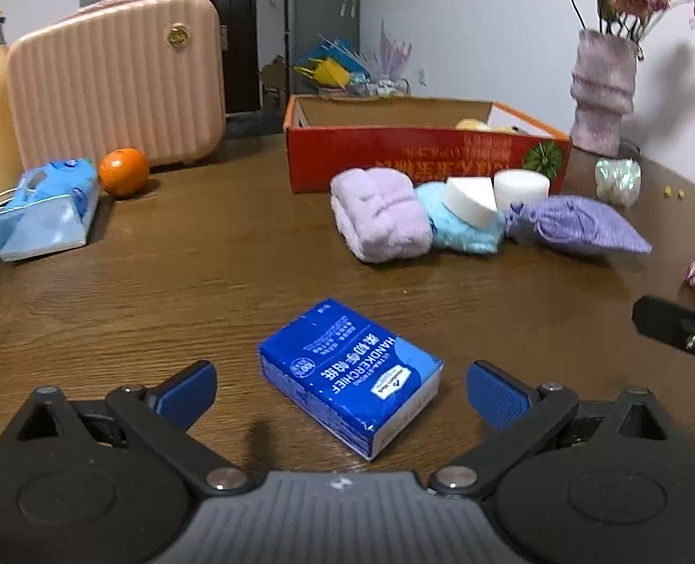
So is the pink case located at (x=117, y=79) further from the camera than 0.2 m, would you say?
yes

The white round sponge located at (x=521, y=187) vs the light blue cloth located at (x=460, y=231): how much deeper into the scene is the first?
The white round sponge located at (x=521, y=187) is farther by 0.057 m.

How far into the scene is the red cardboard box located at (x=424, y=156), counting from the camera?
Approximately 0.383 m.

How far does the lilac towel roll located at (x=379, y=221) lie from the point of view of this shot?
0.264 m or so.

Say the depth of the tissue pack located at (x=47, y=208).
It's 0.277 m away.

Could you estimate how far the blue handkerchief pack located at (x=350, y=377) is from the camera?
The camera is 0.170 m from the blue handkerchief pack located at (x=350, y=377).

